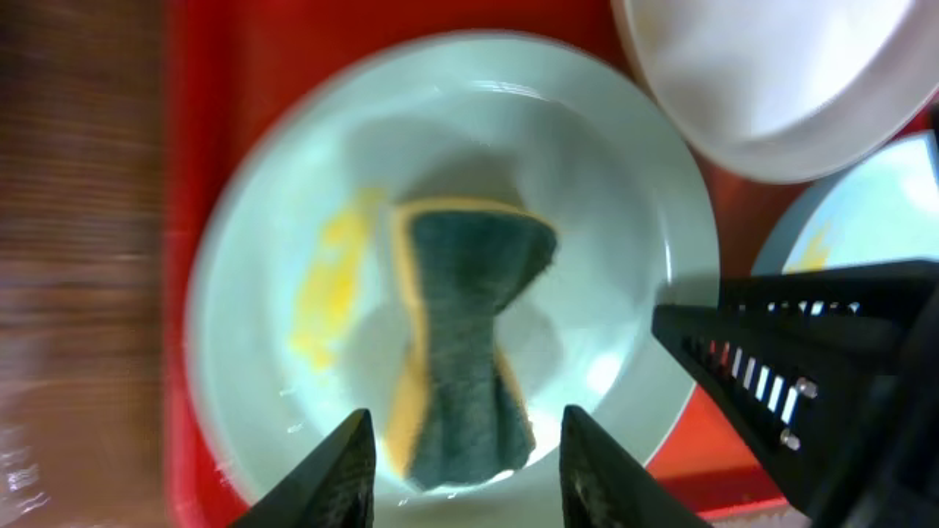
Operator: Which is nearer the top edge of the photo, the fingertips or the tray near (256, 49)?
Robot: The tray near (256, 49) is nearer the top of the photo than the fingertips.
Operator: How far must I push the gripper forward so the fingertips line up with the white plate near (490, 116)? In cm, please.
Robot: The white plate near (490, 116) is 10.0 centimetres ahead.
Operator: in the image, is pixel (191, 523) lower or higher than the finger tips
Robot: In the image, pixel (191, 523) appears lower than the finger tips.
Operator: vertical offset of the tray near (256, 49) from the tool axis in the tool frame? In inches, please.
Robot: The gripper should go 2.7 inches up.
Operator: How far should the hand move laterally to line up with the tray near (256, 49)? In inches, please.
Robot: It comes to 2.5 inches left.
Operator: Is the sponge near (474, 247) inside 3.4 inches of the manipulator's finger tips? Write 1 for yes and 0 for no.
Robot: 1
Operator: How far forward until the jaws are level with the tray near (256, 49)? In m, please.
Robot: Close to 0.082 metres.
